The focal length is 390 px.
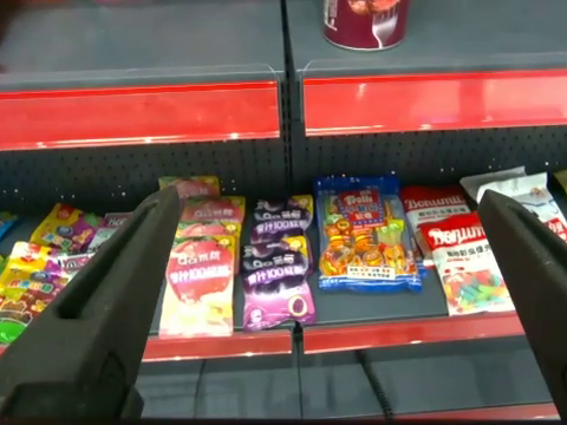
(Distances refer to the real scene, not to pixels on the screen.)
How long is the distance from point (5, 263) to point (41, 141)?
1.721ft

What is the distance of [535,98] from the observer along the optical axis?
10.60 inches

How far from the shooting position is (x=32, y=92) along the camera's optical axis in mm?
277

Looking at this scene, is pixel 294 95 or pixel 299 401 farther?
pixel 299 401

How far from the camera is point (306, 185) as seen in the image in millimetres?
757

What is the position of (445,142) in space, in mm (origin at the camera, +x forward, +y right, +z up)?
(697, 302, 129)

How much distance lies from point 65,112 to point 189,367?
0.792 metres

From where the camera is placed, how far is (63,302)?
86 millimetres

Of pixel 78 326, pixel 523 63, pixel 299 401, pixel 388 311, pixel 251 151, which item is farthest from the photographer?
pixel 299 401

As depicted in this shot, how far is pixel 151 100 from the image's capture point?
0.273 meters

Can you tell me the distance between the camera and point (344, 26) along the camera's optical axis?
0.944 feet

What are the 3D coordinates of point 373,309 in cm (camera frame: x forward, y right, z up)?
(58.8, 14.2, -15.2)

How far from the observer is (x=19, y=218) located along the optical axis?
0.767m

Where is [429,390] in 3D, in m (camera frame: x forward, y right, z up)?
(0.885, 0.347, -0.421)

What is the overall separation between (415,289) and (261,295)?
0.242 metres

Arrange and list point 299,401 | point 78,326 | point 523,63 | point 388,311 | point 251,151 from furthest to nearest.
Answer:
point 299,401, point 251,151, point 388,311, point 523,63, point 78,326

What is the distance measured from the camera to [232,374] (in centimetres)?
92.5

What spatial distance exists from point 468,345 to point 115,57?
981mm

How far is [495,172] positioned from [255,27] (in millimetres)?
601

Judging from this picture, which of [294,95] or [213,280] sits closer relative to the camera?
[294,95]

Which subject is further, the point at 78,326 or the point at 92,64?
the point at 92,64

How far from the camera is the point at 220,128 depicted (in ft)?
0.914

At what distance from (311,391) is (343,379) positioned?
0.081 meters
